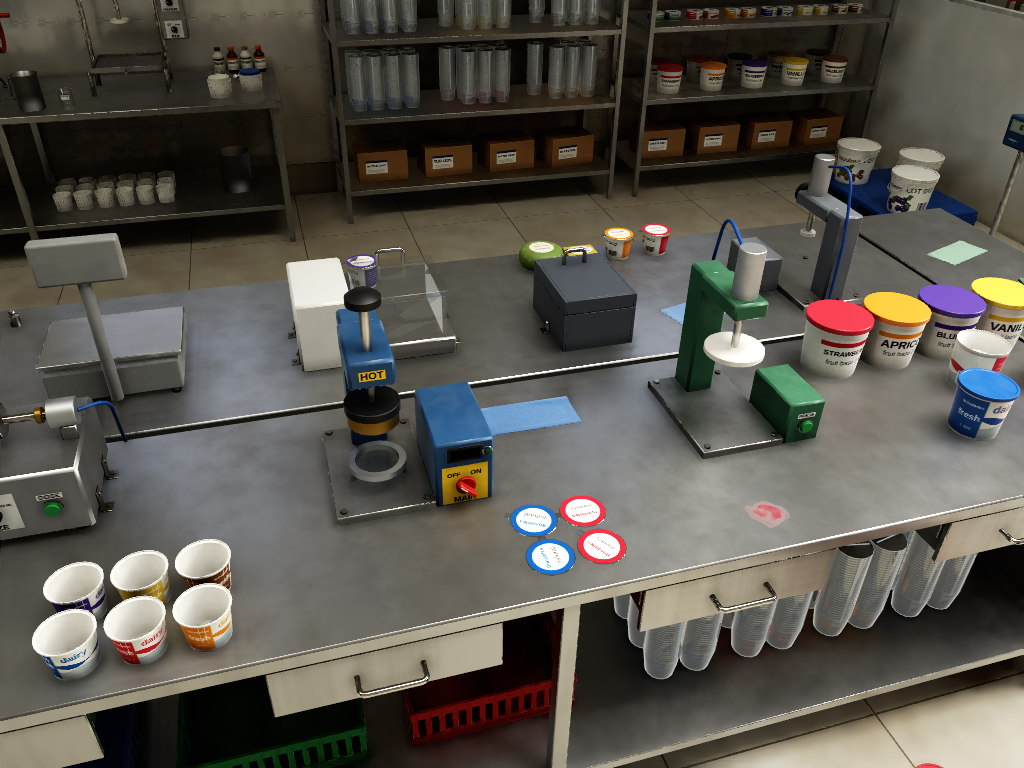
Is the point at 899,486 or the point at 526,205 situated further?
the point at 526,205

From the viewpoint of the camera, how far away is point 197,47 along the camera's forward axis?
481.5 centimetres

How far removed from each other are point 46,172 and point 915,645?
16.381ft

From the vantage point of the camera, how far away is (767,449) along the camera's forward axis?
1.894 meters

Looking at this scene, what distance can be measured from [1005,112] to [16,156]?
18.973ft

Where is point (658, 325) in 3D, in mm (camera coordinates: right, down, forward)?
(411, -164, 2356)

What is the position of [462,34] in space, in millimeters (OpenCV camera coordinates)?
(-276, -1950, 4685)

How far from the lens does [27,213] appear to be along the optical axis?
4.337 m

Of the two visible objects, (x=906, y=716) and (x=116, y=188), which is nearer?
(x=906, y=716)

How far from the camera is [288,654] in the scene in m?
1.407

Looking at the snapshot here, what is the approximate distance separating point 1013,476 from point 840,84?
447.5 centimetres

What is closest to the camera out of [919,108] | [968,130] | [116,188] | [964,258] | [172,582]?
[172,582]

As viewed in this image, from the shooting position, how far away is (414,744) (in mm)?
1954

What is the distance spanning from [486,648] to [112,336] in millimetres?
1217

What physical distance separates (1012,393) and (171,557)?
1.813 meters

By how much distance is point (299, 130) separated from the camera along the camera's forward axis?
5225 mm

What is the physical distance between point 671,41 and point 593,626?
4.525 m

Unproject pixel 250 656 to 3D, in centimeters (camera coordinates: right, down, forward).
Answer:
(-43.7, 45.5, 140.2)

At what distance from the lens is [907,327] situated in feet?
6.897

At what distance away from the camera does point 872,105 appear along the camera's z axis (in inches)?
222.41

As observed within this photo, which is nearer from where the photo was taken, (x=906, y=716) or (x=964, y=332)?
(x=964, y=332)

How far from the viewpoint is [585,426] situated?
1955 mm

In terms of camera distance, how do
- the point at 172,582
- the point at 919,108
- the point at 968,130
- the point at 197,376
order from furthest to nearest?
the point at 919,108, the point at 968,130, the point at 197,376, the point at 172,582
